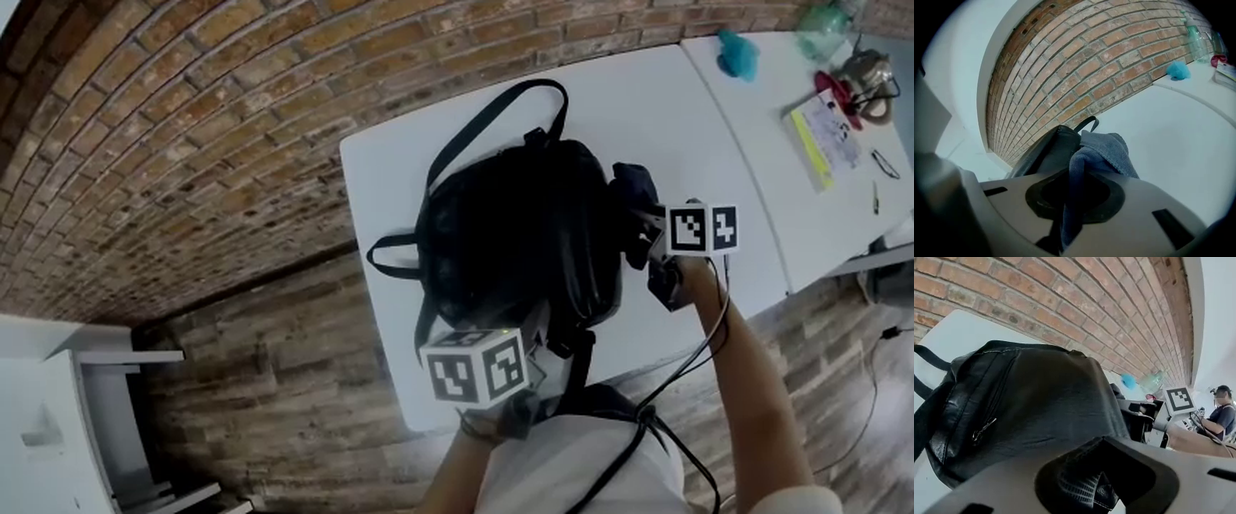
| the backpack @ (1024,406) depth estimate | 14.2 cm |
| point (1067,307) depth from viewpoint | 38.7 cm |
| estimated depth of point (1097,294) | 36.8 cm |
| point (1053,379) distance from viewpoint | 17.6 cm |
